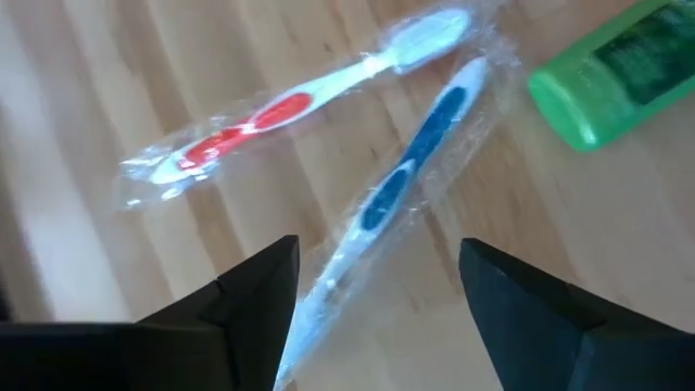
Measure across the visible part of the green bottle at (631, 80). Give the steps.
Physical size ~ 3.5 cm
Opposite edges: (599, 27), (652, 114)
Size in pixels = sqrt((652 - 599)**2 + (114 - 27)**2) = 102 px
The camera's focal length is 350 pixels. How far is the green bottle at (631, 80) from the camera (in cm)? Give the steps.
Depth = focal length * physical size / size in pixels = 350 * 3.5 / 102 = 12.0 cm
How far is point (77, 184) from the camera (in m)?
0.180
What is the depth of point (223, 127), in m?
0.166
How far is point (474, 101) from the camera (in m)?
0.144
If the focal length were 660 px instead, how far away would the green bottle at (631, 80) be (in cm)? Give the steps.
Depth = focal length * physical size / size in pixels = 660 * 3.5 / 102 = 22.6 cm
